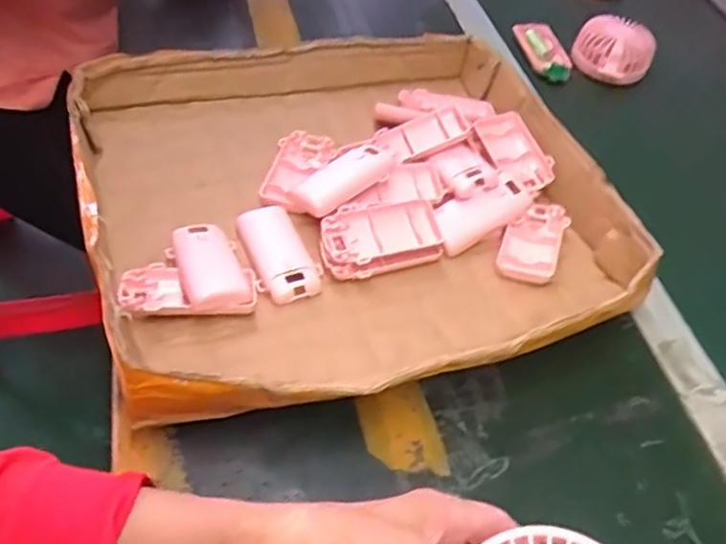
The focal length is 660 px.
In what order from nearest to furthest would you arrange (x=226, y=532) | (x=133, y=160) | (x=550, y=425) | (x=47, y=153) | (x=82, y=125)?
(x=226, y=532) < (x=550, y=425) < (x=82, y=125) < (x=133, y=160) < (x=47, y=153)

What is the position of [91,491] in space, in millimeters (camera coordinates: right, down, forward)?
(-128, 104, 310)

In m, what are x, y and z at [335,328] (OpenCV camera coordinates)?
(-0.020, 0.041, 0.477)

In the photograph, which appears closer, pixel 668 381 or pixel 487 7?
pixel 668 381

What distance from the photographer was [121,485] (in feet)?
1.029

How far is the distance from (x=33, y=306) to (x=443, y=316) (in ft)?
2.800

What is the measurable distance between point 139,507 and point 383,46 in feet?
1.656

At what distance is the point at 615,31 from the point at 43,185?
29.48 inches

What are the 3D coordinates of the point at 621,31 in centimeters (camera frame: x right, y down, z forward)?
(28.8, -26.8, 73.2)

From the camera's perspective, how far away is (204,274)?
507 mm

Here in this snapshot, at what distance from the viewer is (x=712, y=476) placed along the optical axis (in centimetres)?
44.8

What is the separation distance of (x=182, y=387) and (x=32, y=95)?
56.8cm

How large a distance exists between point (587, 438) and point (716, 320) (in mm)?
624

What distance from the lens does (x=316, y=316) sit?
1.606 feet

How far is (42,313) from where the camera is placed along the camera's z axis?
1100 millimetres

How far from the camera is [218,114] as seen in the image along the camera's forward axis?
0.623 m

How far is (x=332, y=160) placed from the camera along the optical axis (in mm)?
570

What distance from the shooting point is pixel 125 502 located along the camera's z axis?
305 millimetres

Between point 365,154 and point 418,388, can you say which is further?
point 365,154

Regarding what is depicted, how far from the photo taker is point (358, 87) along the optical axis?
2.216ft

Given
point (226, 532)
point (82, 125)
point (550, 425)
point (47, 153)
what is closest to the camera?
point (226, 532)

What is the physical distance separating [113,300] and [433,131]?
1.061 ft
